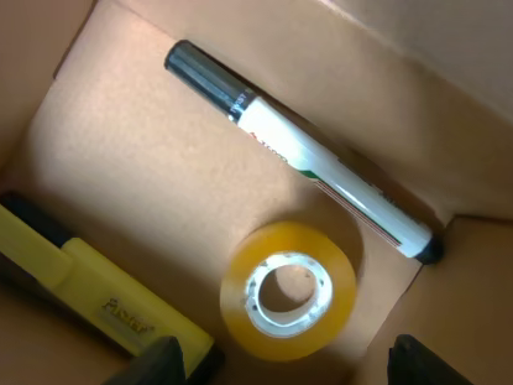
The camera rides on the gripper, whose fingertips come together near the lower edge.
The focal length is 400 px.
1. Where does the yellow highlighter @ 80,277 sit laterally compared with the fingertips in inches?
left 3.3
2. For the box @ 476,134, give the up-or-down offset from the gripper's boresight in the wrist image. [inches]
up 2.0
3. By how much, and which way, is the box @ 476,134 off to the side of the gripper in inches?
right 1.9
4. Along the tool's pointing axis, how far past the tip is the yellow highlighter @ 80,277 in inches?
2.7
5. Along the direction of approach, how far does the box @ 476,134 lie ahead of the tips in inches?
1.1
